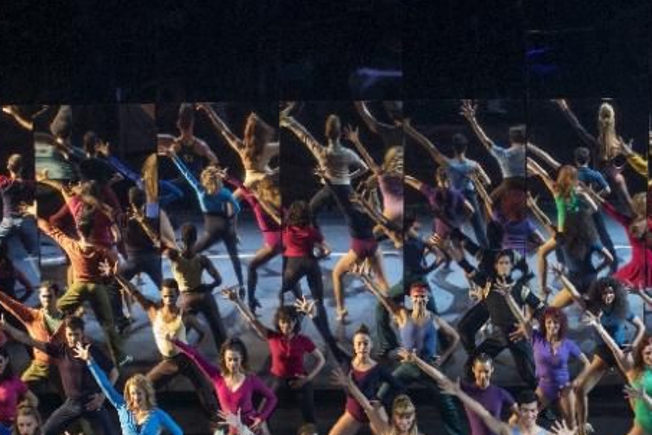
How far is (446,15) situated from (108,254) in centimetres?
351

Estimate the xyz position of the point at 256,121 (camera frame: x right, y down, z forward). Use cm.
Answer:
(-58, -81, 1303)

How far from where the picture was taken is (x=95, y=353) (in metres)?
12.9

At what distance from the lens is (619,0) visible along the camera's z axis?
41.3ft

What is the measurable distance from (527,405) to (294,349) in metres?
2.56

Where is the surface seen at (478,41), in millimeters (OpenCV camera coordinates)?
(1272, -1468, 12656)

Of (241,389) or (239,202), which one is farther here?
(239,202)

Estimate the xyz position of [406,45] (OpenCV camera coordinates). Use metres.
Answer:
(0.67, -1.43, 12.70)

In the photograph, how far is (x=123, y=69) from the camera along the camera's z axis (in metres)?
12.8

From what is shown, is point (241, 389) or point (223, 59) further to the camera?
point (223, 59)

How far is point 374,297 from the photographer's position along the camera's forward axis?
1329 centimetres

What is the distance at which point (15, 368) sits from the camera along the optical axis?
41.8 feet

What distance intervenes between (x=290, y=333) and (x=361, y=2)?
9.36 ft

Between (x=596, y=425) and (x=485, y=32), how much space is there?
349 cm

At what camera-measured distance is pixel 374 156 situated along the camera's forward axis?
13.0m

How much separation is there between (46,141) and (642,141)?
505 cm

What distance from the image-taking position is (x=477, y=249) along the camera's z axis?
13.2 m

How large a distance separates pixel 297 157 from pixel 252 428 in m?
3.21

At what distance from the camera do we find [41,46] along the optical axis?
12.8 meters

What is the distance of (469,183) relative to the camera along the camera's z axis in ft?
42.9
